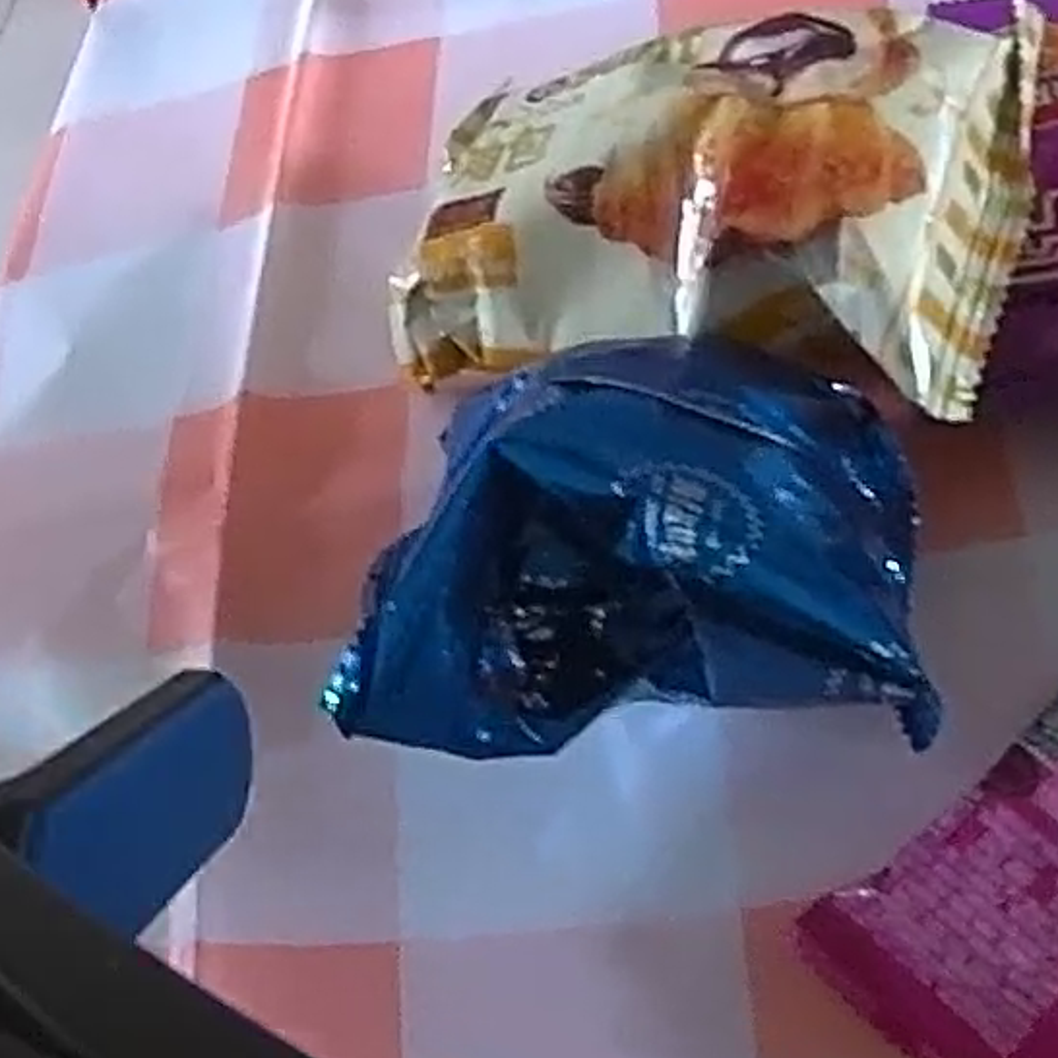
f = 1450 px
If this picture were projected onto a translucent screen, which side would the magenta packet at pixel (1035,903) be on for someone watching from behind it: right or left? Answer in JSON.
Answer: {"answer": "left"}
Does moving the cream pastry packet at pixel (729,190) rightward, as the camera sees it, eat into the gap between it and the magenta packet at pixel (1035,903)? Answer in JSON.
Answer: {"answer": "yes"}
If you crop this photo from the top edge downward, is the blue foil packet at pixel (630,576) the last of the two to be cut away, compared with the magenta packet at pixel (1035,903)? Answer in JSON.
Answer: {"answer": "no"}
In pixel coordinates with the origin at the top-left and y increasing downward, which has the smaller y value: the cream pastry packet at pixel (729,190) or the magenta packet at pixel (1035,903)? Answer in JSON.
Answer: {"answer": "the cream pastry packet"}
